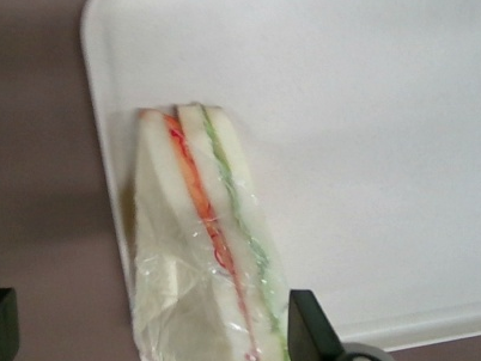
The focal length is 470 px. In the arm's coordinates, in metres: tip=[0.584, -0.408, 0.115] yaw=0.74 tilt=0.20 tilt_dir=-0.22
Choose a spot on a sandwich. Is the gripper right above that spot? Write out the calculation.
Sandwich: pixel (206, 250)
Spot straight below the gripper: (148, 191)
Gap right in the picture ~ 0.025 m
Gap up in the picture ~ -0.012 m
Picture right, in the arm's axes = (cos(yaw), sin(yaw)) = (cos(0.74), sin(0.74)) = (0.738, 0.674)
Picture up, in the arm's axes = (-sin(yaw), cos(yaw)) = (-0.674, 0.738)
Move = gap right * picture right + gap up * picture up = 0.025 * (0.738, 0.674) + (-0.012) * (-0.674, 0.738) = (0.027, 0.008) m
Target = tip + move = (0.584, -0.408) + (0.027, 0.008) = (0.611, -0.400) m
Length of the move = sqrt(0.027**2 + 0.008**2) = 0.028 m
Lined up (within 0.02 m)? 0.028 >= 0.02, so no
